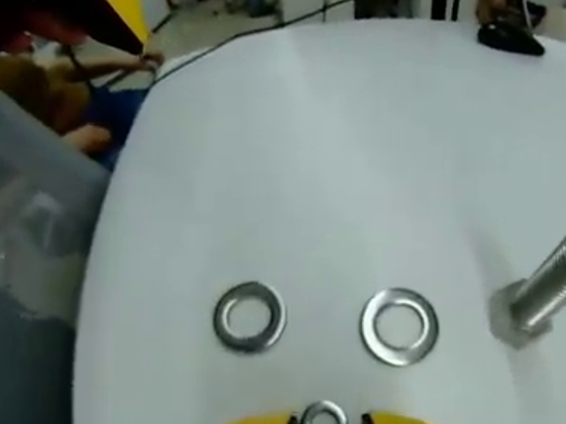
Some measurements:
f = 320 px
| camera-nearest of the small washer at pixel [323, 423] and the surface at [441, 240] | The small washer at pixel [323, 423] |
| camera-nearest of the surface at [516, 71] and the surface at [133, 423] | The surface at [133, 423] |
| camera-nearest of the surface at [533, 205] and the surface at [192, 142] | The surface at [533, 205] |
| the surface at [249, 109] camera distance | 0.26 meters |
